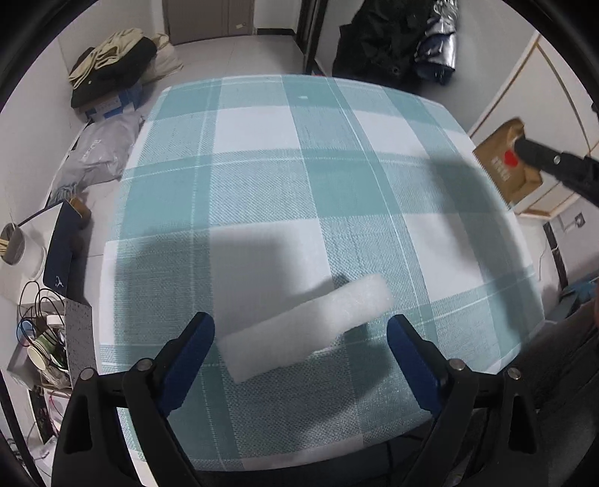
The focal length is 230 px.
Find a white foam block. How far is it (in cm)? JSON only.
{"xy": [307, 330], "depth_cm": 9.7}
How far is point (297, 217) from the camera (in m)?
0.15
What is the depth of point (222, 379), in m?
0.11
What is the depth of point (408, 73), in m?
0.31
